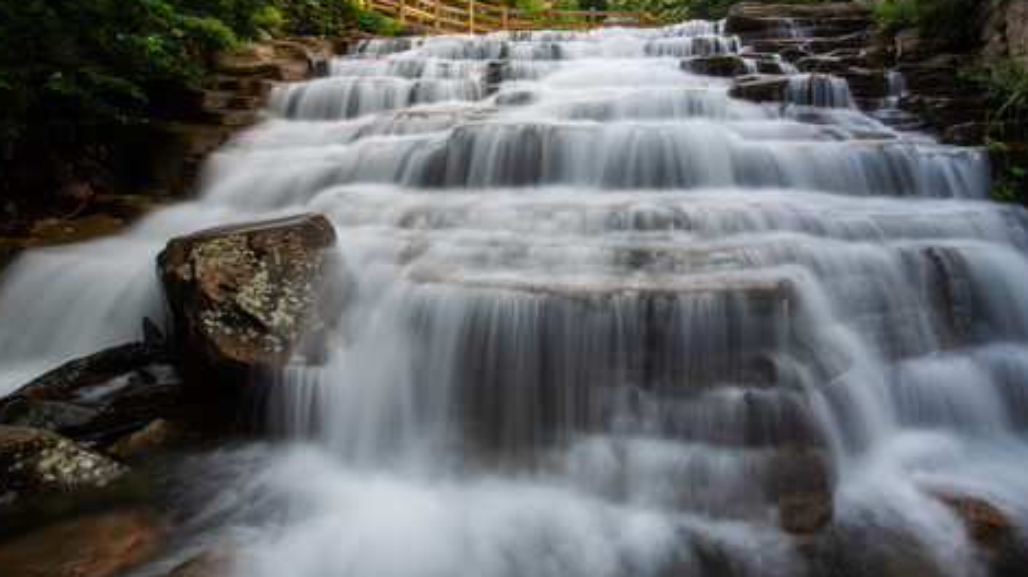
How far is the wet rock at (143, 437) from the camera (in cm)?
253.5
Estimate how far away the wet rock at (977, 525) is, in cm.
213.9
